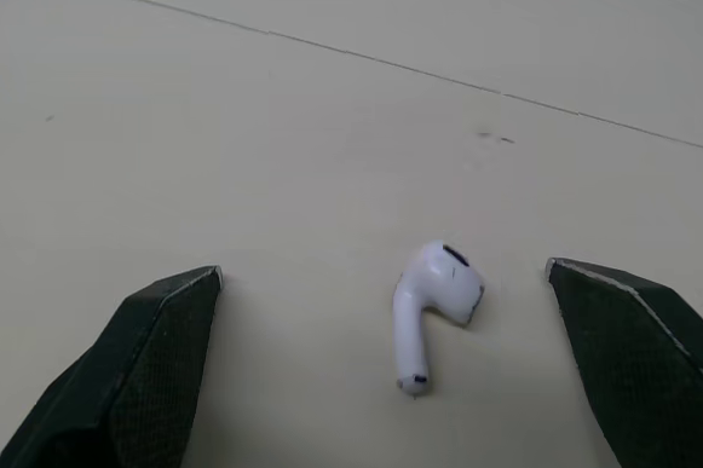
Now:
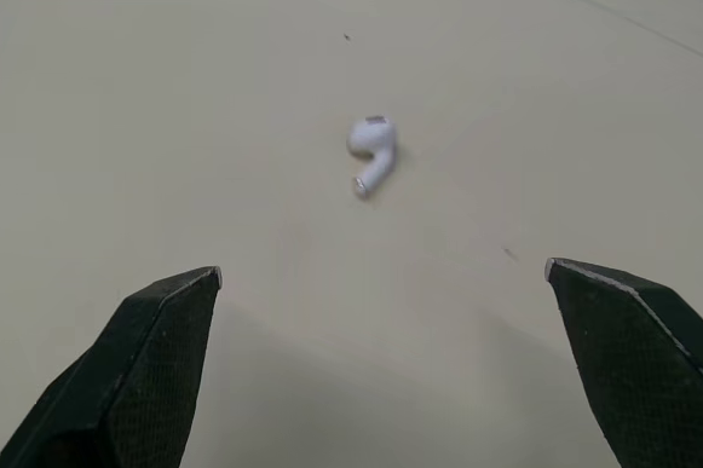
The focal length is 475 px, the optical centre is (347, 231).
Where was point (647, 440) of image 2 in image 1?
on the gripper
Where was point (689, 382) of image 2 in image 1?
on the gripper
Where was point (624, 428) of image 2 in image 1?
on the gripper
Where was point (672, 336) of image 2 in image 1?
on the gripper
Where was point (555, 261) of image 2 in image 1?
on the gripper
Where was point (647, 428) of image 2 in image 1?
on the gripper
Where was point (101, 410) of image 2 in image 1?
on the gripper
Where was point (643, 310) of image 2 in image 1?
on the gripper
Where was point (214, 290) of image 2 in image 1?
on the gripper
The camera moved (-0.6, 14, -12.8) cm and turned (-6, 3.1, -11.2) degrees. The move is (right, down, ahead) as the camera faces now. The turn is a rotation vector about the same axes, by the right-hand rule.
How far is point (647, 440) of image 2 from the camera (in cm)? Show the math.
Match in image 1: it moves with the camera, so can't triangulate
Depth ≈ 6.9 cm
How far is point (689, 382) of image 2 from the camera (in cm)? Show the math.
Match in image 1: it moves with the camera, so can't triangulate
Depth ≈ 6.2 cm
